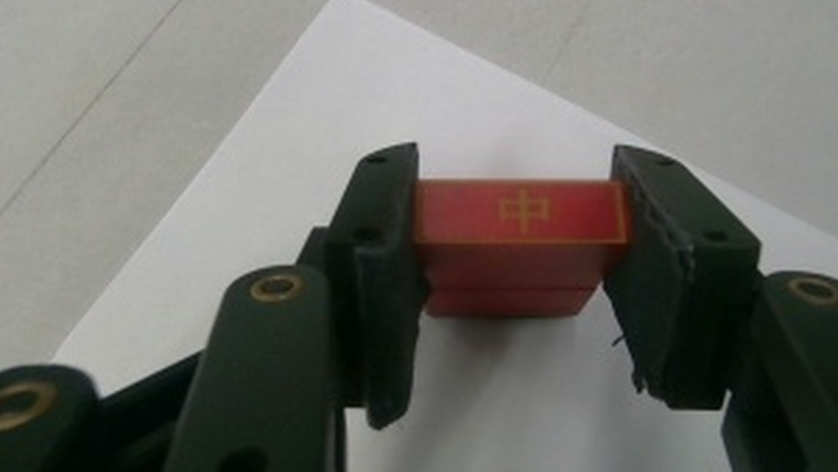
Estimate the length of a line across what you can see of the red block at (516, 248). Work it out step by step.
Physical size ≈ 2.9 cm
Edge pixels: (417, 248), (624, 248)
Apparent size = 624 - 417 = 207 px
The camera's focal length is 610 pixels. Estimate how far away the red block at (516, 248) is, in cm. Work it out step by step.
Depth = focal length × physical size / apparent size = 610 × 2.9 / 207 = 8.5 cm
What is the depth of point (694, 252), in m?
0.07
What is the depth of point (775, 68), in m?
0.16
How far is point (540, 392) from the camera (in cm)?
12.7
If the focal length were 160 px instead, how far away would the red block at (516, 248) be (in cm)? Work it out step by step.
Depth = focal length × physical size / apparent size = 160 × 2.9 / 207 = 2.2 cm
